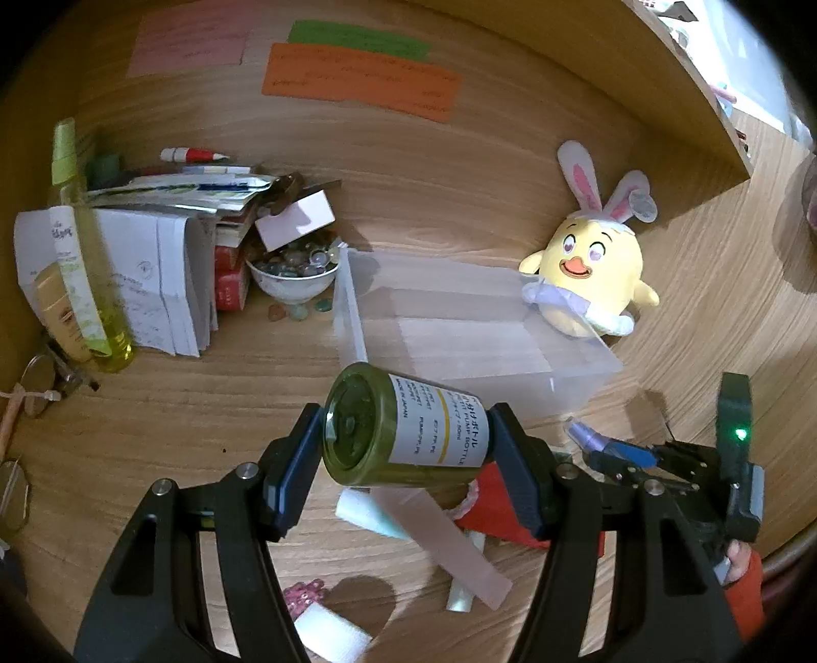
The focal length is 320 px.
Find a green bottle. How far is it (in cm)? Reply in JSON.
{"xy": [392, 429], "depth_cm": 8.3}
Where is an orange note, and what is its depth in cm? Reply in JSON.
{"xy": [404, 81], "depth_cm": 25.8}
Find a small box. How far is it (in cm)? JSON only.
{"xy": [458, 325], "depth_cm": 36.8}
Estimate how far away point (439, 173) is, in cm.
34.6
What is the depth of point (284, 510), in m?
0.063
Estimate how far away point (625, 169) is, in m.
0.379
